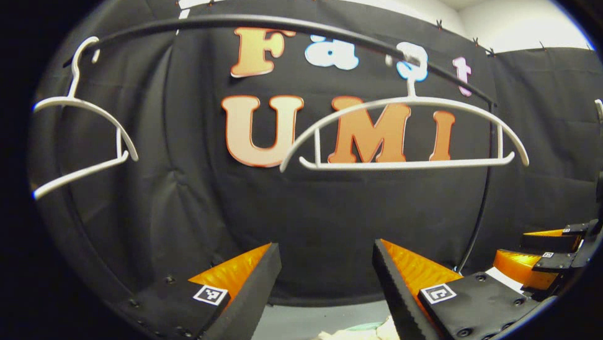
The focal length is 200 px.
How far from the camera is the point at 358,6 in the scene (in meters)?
0.658

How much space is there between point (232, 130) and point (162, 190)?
37.9 centimetres

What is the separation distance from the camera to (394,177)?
2.548 feet

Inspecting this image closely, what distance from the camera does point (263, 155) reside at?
70.4 cm

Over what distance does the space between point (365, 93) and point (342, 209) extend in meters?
0.551

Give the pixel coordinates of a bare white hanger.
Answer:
(404, 135)

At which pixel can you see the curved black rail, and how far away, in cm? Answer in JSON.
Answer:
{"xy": [239, 22], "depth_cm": 12.8}

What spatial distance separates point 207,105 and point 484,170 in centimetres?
139.9

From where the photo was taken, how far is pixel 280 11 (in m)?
0.667

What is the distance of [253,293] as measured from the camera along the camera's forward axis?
8.9 cm

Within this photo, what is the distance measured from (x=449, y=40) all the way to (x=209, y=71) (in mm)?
1250

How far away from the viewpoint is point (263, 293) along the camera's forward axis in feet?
0.337

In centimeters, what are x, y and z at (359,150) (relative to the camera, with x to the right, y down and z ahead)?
(22.0, -8.2, 72.9)

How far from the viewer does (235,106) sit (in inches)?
26.18

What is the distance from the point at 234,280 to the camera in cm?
9.5

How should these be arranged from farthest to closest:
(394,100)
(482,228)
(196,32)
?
(482,228)
(196,32)
(394,100)

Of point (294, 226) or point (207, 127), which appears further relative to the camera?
point (294, 226)

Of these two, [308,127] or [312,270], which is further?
[312,270]

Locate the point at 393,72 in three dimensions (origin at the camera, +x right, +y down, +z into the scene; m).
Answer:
(0.381, -0.470, 0.683)
